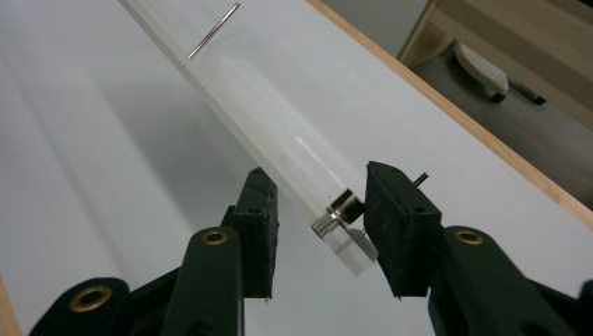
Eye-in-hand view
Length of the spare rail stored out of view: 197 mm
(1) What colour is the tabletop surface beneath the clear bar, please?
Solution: White, with a greyish tint.
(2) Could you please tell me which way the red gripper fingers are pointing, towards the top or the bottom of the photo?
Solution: Towards the top, but they're black.
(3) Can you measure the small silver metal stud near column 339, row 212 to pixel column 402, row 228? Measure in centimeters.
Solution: The straight-line distance between the small silver metal stud near column 339, row 212 and pixel column 402, row 228 is 2.0cm.
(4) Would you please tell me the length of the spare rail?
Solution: 197 mm
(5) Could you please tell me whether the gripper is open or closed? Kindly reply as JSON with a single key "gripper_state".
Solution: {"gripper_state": "open"}
